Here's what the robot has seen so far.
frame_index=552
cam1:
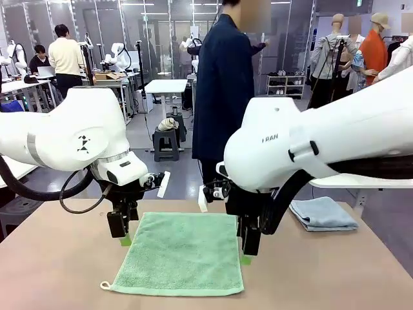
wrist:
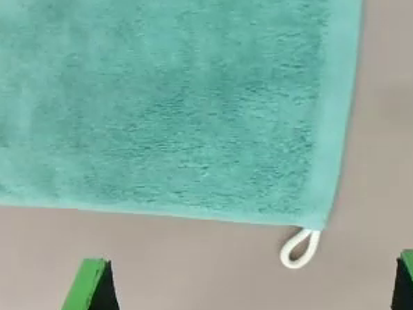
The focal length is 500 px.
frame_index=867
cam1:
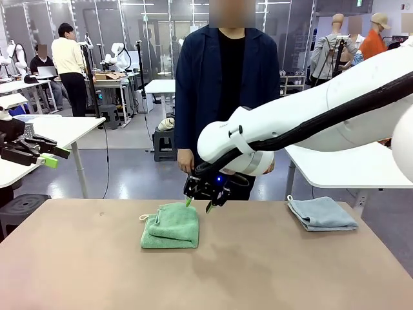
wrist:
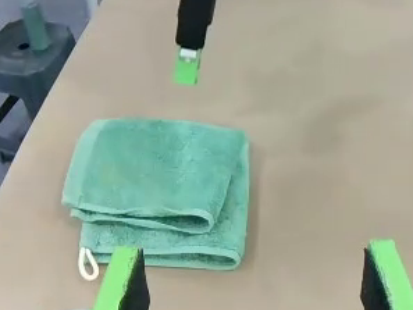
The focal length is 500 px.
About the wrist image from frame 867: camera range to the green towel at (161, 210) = 51 cm.
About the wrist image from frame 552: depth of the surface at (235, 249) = 31 cm.
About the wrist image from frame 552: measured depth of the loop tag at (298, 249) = 31 cm.
